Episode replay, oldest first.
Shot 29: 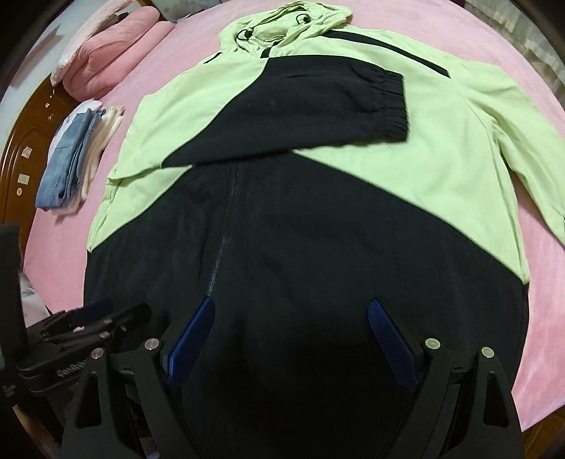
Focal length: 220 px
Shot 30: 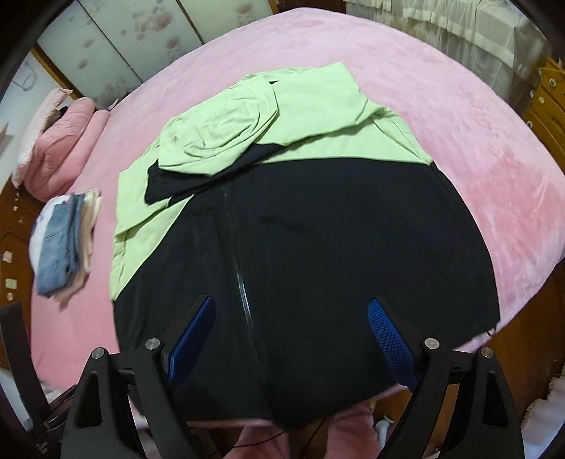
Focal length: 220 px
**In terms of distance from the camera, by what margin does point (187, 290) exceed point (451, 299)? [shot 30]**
3.6 inches

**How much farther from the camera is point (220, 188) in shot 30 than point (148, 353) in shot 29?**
12.5 inches

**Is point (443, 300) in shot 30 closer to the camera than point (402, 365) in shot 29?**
nope

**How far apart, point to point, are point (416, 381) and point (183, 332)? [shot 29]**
3.7 inches

